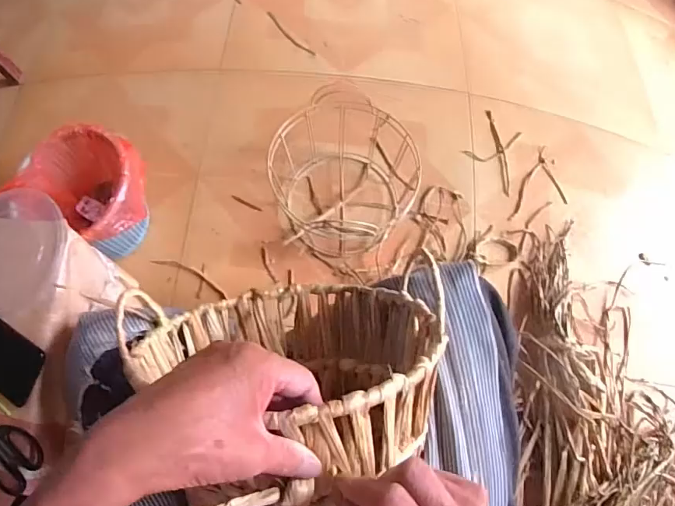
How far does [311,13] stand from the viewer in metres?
1.149

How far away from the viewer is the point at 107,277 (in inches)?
22.29

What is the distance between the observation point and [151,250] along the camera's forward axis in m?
0.930

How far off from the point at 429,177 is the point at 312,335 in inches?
23.27

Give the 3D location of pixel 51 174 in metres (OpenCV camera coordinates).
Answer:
(-0.534, -0.168, 0.792)

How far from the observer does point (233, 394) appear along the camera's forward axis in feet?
0.802

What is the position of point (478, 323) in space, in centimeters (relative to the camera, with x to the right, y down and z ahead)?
(13.7, 6.2, 44.1)

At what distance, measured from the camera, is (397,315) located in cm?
47.2

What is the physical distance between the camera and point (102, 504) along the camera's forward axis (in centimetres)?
19.1

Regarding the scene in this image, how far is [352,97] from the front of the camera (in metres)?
0.853

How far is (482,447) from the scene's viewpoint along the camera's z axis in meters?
0.399

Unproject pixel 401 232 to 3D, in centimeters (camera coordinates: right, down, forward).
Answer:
(12.9, -4.1, 95.2)

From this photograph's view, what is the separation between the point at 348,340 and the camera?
1.692 ft
